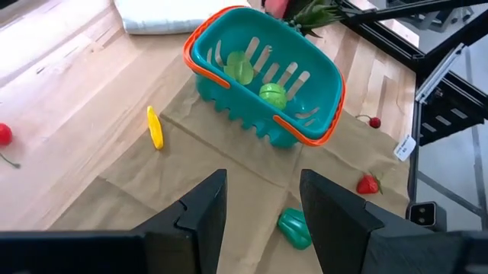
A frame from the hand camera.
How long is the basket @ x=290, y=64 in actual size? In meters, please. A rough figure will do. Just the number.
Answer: 0.24
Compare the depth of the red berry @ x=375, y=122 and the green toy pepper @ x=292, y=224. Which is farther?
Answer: red berry
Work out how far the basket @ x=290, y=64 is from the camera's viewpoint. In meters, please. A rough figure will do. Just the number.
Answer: 0.43
